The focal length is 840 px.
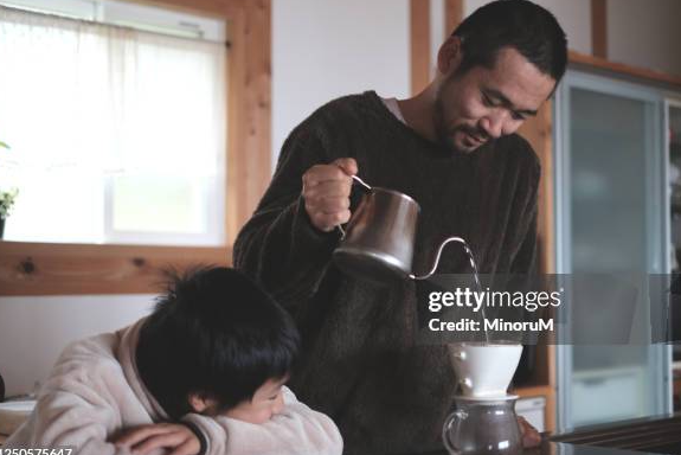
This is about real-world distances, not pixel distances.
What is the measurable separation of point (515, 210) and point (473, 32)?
1.16 ft

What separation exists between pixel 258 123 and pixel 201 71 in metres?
0.27

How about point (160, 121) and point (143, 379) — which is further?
point (160, 121)

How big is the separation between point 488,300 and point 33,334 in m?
1.51

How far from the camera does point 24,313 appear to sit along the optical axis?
2.44 meters

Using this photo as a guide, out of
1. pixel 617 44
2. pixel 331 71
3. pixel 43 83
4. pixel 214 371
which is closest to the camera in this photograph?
pixel 214 371

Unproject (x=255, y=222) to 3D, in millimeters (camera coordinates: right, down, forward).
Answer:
(-135, -8, 1323)

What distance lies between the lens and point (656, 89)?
3755mm

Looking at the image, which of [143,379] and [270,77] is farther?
[270,77]

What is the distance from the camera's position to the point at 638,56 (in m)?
4.36

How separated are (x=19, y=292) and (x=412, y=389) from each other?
4.83 feet

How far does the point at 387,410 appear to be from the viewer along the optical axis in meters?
1.39

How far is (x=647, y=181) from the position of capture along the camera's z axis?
3.76 meters

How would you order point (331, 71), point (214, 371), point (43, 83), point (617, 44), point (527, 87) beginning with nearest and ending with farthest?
1. point (214, 371)
2. point (527, 87)
3. point (43, 83)
4. point (331, 71)
5. point (617, 44)

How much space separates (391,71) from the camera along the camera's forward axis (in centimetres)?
332

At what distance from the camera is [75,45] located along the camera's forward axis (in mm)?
2670

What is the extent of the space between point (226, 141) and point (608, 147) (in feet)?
5.87

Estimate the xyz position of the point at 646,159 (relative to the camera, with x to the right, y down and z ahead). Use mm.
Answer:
(1381, -308, 3771)

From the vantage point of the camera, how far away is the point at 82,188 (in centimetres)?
272

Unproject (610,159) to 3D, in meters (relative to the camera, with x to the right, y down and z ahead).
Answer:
(1.21, -0.31, 3.75)

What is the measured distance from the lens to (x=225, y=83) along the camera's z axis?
2.95m

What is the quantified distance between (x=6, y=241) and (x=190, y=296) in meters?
1.59
